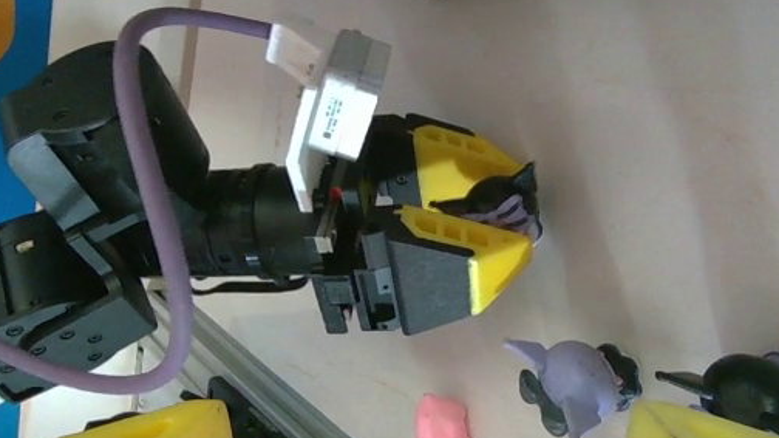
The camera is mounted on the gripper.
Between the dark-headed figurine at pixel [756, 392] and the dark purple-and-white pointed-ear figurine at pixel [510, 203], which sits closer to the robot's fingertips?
The dark-headed figurine

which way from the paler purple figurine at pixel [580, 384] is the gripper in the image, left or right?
Left

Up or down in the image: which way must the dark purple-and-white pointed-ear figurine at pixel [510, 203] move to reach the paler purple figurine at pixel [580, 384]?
Down

